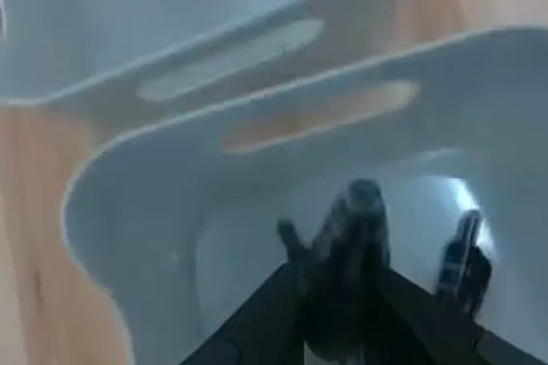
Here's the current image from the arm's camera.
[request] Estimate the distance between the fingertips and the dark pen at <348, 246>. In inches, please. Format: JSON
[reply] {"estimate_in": 1.0}
